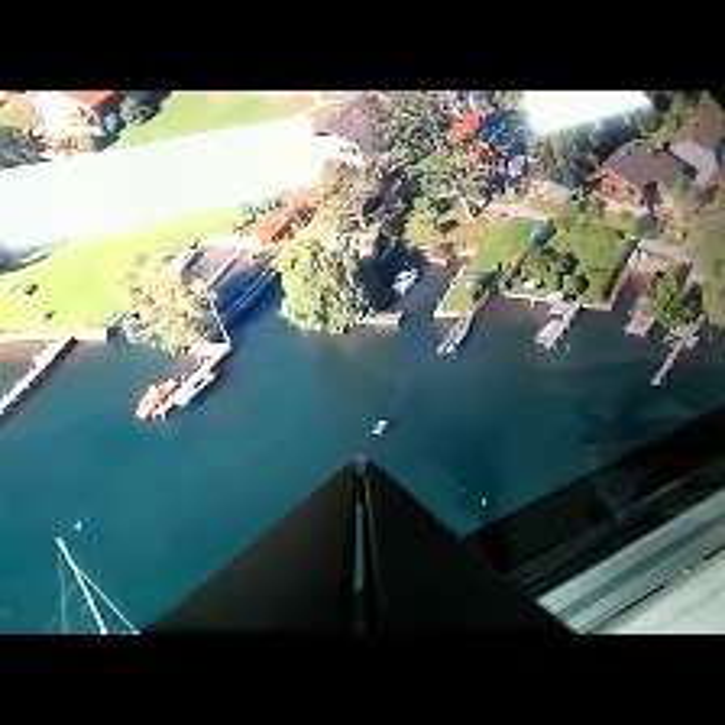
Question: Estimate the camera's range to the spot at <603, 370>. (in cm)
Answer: 55.6 centimetres

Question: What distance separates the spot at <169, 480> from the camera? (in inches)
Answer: 16.9 inches

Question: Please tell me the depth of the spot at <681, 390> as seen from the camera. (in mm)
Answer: 585 millimetres

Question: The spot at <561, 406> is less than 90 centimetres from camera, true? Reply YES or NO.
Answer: YES

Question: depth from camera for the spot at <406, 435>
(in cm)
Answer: 48.9 centimetres

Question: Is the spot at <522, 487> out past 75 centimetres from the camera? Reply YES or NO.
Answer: NO

